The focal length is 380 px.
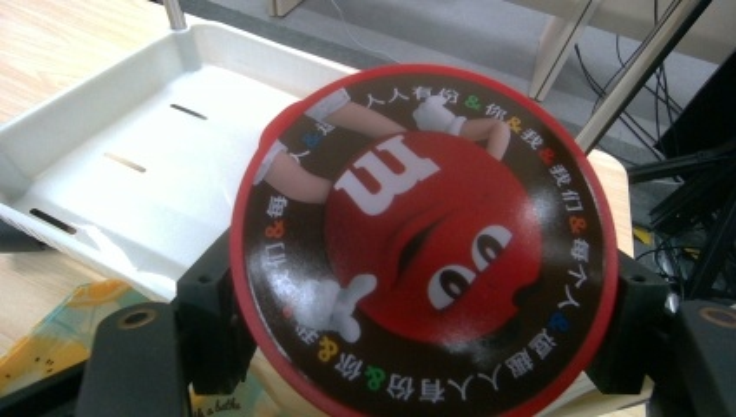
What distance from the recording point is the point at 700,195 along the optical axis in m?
1.014

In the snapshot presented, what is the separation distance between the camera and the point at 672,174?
105.4cm

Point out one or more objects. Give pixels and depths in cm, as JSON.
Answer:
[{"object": "white tray", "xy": [131, 164], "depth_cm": 25.8}]

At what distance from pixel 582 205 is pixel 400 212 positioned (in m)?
0.034

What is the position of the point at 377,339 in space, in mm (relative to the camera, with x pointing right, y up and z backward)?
(2, -23, -65)

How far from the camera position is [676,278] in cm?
101.7

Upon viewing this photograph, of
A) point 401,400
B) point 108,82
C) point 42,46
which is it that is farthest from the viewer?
point 42,46

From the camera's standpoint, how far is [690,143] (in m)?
1.092

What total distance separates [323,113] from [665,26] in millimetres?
186

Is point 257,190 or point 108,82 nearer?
point 257,190

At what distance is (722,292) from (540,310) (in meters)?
1.248

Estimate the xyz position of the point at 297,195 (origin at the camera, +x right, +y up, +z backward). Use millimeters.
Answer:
(-13, 2, -73)

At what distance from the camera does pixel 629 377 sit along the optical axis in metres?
0.074

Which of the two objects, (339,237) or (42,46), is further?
(42,46)

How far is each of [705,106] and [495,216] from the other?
52.87 inches

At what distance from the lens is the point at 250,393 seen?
0.690 ft

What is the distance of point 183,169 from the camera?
10.27 inches

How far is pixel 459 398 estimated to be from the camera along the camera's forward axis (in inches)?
2.43
